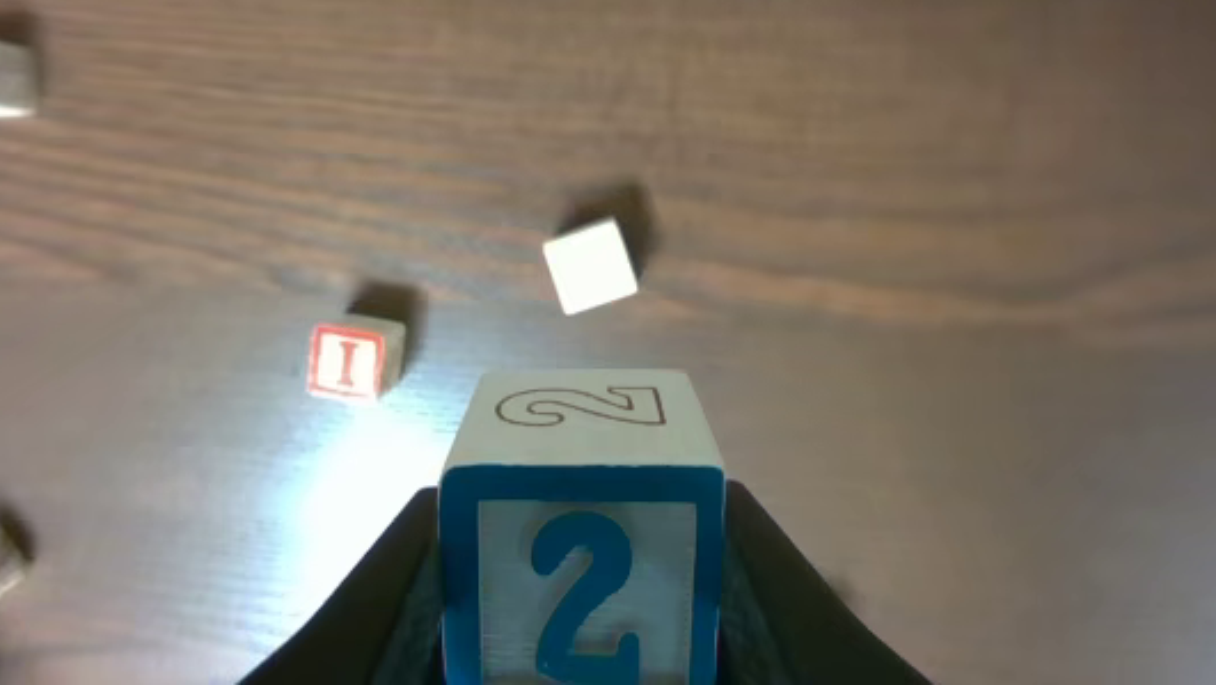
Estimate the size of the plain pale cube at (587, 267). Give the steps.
Actual span: about 3.1 cm
Edge pixels: (552, 279), (626, 254)
Apparent span = sqrt((626 - 552)^2 + (279 - 254)^2) = 78 px
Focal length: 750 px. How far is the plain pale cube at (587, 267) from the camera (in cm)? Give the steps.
Distance = focal length * actual span / apparent span = 750 * 3.1 / 78 = 29.8 cm
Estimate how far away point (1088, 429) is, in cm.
31.1
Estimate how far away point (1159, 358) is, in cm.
30.5
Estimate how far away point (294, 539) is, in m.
0.351
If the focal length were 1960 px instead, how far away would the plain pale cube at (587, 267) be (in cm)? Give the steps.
Distance = focal length * actual span / apparent span = 1960 * 3.1 / 78 = 77.9 cm
